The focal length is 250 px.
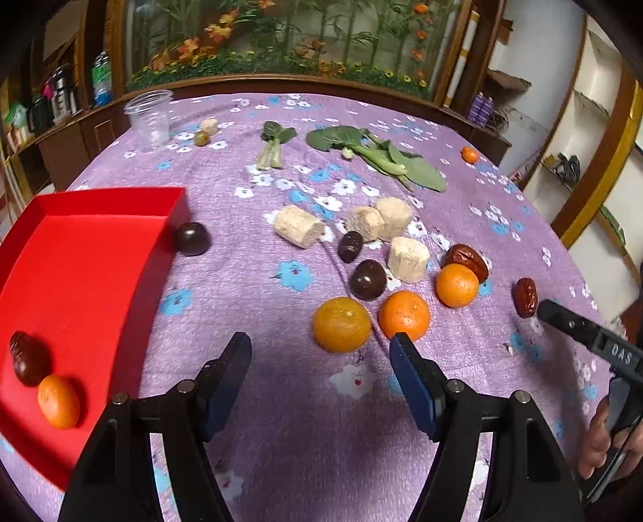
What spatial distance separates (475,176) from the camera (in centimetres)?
39.1

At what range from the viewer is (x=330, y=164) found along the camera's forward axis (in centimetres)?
26.9

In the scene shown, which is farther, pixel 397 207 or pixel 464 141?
pixel 464 141

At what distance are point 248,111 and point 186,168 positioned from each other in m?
0.246

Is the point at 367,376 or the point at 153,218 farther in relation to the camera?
the point at 153,218

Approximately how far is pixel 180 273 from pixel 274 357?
0.307 feet

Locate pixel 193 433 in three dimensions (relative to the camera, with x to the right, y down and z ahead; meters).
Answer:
(-0.038, 0.049, 0.055)

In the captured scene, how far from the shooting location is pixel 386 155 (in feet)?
1.048

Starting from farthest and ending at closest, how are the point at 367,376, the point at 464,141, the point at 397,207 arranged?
the point at 464,141 → the point at 397,207 → the point at 367,376

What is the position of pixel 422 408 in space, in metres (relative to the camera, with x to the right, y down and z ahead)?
(0.035, 0.048, 0.071)

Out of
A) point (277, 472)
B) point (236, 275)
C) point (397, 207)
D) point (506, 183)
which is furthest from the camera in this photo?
point (506, 183)

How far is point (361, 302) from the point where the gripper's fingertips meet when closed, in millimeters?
50

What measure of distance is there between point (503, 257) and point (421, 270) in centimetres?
15.4

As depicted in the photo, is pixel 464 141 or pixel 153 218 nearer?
pixel 153 218

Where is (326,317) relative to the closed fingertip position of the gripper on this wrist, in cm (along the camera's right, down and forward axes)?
(0.4, -0.9, 0.3)

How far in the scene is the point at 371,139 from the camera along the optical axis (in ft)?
1.233

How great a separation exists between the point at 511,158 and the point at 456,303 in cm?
176.5

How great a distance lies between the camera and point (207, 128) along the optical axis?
0.304 metres

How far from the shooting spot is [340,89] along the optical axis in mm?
998

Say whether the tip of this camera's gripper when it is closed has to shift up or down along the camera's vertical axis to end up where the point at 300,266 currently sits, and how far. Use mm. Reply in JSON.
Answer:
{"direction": "up", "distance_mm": 38}

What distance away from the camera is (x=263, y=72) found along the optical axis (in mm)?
905

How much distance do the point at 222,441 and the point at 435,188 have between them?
35.4 centimetres

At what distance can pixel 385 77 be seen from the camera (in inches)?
39.93

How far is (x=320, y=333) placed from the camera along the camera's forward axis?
134 mm

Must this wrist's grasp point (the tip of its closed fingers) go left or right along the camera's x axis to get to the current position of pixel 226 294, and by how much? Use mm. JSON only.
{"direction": "left", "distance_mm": 63}

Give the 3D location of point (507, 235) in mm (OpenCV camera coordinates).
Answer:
(268, -51, 278)

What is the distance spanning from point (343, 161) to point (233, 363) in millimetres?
283
